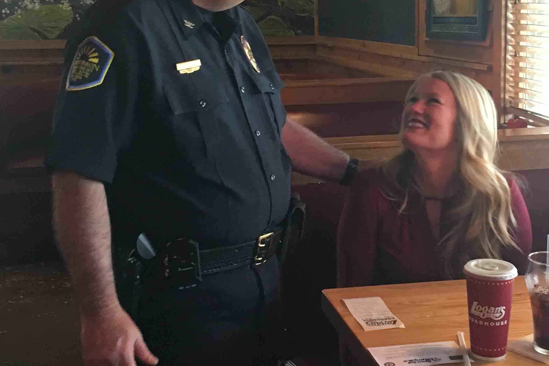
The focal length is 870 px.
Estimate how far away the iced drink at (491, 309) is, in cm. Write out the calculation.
Edge pixels: (491, 258), (491, 360)
Actual span ≈ 18.2 cm
Span in the image = 360 - 258 = 102 px
Distance from the camera = focal length × actual span / span in the image = 870 × 18.2 / 102 = 155.2 cm
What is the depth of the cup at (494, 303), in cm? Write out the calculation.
Edge pixels: (491, 258), (491, 360)
Actual span ≈ 18.3 cm
Span in the image = 360 - 258 = 102 px
Distance from the camera = focal length × actual span / span in the image = 870 × 18.3 / 102 = 156.1 cm
